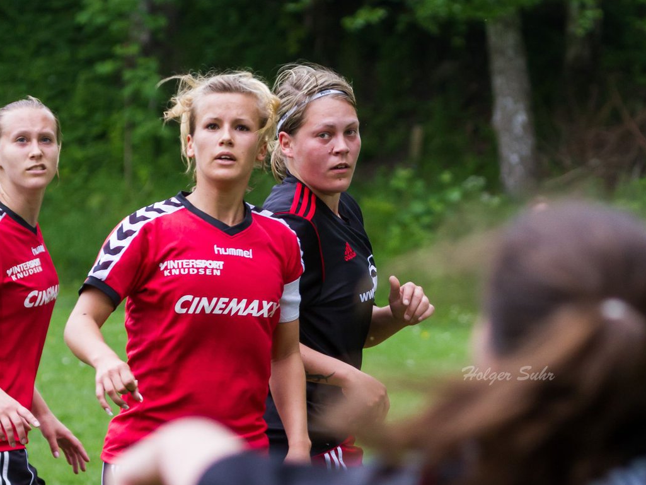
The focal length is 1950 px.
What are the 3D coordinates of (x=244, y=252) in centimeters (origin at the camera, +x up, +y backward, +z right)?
(-3, -629, -25)

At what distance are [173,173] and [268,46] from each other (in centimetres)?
486

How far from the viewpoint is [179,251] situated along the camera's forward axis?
6.09m

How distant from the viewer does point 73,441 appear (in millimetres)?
7525

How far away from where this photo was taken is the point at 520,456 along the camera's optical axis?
7.84 feet

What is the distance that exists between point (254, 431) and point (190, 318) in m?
0.56

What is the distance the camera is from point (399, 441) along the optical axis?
2.56 m

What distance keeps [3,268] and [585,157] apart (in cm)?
2762

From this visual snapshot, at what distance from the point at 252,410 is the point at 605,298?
13.0 feet

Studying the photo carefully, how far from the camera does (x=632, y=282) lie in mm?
2486

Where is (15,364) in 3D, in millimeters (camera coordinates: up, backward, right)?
(-443, -7070, -1115)

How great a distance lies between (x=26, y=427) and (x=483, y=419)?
3.61 m

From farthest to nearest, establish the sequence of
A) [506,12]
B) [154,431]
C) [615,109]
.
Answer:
[615,109] → [506,12] → [154,431]

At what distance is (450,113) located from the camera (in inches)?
1430

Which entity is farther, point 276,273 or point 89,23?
point 89,23

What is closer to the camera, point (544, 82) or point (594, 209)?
point (594, 209)

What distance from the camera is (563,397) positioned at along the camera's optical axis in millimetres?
2388

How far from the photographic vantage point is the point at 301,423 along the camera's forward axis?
6.50 metres

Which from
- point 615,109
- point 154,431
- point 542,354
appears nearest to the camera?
point 542,354

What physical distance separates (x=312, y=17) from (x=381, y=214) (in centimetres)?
814

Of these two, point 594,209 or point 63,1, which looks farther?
point 63,1

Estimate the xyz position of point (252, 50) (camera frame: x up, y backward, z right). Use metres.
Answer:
(3.61, -36.76, -1.33)

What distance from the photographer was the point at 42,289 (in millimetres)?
7175
